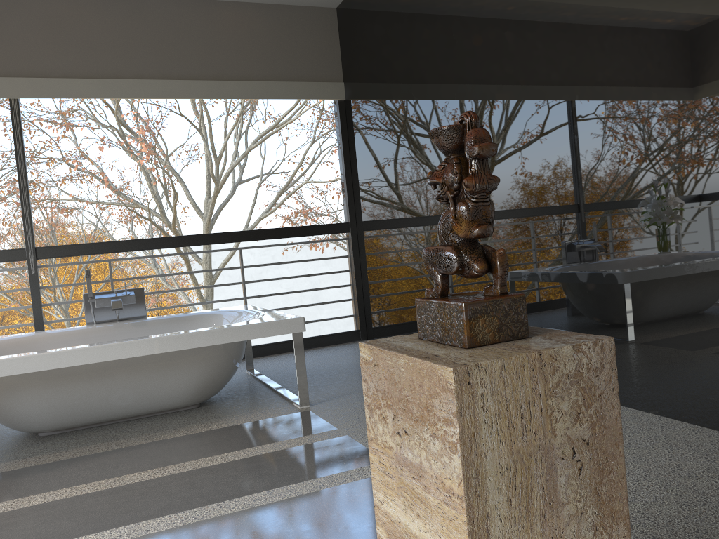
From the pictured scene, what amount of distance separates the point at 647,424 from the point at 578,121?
1430 mm

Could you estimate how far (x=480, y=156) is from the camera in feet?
3.20

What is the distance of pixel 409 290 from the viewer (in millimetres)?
4816

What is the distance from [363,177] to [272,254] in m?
2.15

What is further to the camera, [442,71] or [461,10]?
[442,71]

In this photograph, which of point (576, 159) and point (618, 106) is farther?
point (576, 159)

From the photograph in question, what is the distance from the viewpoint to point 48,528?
7.05 ft

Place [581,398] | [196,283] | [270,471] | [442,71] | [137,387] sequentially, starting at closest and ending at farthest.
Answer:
[581,398], [270,471], [137,387], [442,71], [196,283]

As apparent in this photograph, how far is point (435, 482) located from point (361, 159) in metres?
4.64

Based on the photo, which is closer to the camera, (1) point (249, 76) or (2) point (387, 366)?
(2) point (387, 366)

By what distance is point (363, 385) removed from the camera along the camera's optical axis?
1135 mm

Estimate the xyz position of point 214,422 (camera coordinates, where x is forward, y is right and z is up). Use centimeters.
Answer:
(332, -77, -85)

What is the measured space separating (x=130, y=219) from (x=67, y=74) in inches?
679

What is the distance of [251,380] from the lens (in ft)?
14.3

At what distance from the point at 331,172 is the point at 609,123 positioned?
5187 mm

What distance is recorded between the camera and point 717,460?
2.18m

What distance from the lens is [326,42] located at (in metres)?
5.53

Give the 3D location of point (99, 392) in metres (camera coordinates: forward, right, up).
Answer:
(3.30, -1.38, -0.69)

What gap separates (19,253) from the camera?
15.1 ft

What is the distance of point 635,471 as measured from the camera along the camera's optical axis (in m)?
2.16

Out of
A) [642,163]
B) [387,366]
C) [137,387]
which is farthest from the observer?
[137,387]

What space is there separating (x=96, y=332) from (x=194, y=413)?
1.02 metres

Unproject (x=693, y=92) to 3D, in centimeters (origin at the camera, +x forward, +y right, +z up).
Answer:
(243, 130, 67)
